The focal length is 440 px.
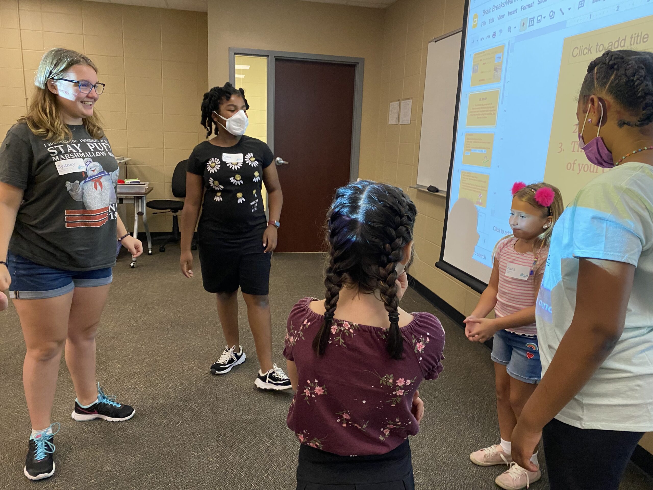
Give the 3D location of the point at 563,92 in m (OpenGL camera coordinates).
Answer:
(1.00, 0.64, -1.85)

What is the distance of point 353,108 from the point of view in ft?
15.6

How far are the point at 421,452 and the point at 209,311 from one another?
6.34 feet

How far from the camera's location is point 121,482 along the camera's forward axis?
1.62m

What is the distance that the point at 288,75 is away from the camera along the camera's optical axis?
4.54m

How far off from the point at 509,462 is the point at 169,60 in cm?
498

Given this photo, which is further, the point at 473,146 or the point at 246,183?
the point at 473,146

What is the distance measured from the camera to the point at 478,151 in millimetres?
2463

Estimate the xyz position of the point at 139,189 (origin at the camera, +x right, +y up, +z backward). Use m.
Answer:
(-1.89, 0.56, -4.45)

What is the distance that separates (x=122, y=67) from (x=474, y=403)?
4.85 m

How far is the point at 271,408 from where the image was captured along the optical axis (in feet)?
6.88

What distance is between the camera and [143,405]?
2.10 metres

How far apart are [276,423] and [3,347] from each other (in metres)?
1.80

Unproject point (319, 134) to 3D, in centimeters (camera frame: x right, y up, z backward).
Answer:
(-8, 119, -475)

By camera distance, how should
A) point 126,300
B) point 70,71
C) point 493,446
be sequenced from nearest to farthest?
point 70,71, point 493,446, point 126,300

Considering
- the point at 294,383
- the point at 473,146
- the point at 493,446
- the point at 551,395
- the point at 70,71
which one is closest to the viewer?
the point at 551,395

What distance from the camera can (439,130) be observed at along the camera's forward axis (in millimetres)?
3422

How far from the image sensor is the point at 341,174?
4.91 metres

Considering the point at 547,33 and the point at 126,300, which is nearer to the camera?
the point at 547,33

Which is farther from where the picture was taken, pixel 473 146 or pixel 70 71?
pixel 473 146

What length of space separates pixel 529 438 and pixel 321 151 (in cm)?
421

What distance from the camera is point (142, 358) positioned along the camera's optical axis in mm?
2543

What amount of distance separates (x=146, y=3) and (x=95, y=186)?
4032 mm
